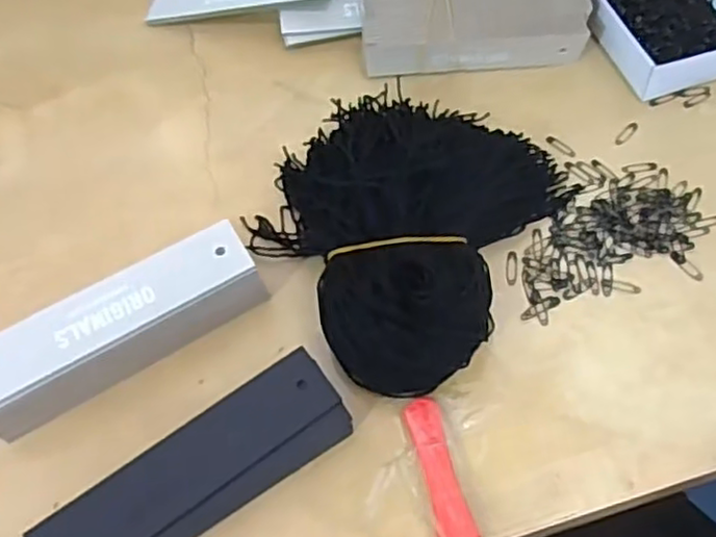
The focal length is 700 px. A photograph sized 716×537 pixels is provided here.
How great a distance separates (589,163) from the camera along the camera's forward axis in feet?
1.225

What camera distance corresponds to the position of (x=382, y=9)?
1.284ft

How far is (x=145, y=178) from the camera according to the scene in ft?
1.304

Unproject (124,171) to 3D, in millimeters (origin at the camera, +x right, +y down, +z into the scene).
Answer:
(-128, -54, 401)

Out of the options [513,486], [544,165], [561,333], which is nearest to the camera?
[513,486]

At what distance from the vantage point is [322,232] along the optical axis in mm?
346

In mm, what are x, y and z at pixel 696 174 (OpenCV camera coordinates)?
(184, -51, 363)

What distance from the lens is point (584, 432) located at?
0.298 m

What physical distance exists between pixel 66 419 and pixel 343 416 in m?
0.125

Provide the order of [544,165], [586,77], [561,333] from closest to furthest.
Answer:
[561,333], [544,165], [586,77]

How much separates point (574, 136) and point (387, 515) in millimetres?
228

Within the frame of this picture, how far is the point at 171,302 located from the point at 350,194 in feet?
0.314

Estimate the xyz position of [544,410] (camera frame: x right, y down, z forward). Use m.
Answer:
(0.083, 0.063, 0.306)

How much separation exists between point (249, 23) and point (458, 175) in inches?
7.55

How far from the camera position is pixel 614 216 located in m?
0.352

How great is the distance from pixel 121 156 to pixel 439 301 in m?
0.216

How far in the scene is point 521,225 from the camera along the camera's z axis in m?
0.355

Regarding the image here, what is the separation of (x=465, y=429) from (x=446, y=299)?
5.8cm

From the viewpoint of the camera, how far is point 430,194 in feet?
1.077

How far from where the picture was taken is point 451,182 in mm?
333

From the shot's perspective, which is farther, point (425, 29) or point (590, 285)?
point (425, 29)

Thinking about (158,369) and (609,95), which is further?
(609,95)
